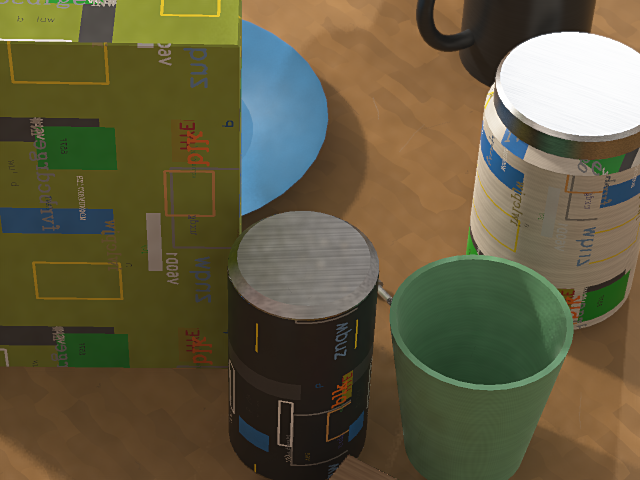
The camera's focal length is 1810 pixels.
<question>Using depth, how far is the cup at pixel 481,345 from the jar at pixel 563,169 in millimetres? Roughly is fine.</question>
<answer>94</answer>
<question>Find the distance between the cup at pixel 481,345 and the camera. In millimetres, please. Roughly is fine.</question>
<answer>864</answer>
<question>Compute the depth of the jar at pixel 563,169 in camera coordinates. In millimetres, please. Roughly is fine.</question>
<answer>841</answer>
